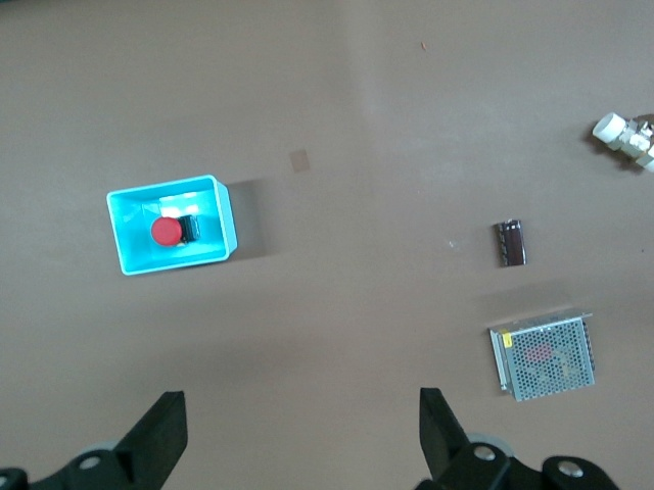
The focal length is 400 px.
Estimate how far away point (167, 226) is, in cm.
49.7
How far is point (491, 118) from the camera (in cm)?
54.6
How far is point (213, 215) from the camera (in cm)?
57.1
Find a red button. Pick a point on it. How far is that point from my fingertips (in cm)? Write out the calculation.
Where the fingertips would meet: pixel (305, 399), depth ≈ 16.4 cm
Red button: pixel (167, 229), depth ≈ 49.7 cm
Forward = object depth - fingertip depth = 49.7 - 16.4 = 33.3 cm
Right of the fingertips ≈ -19.5 cm
Down from the fingertips ≈ -8.8 cm
Total distance = √(forward² + right² + down²) = √(33.3² + (-19.5)² + (-8.8)²) = 39.6 cm
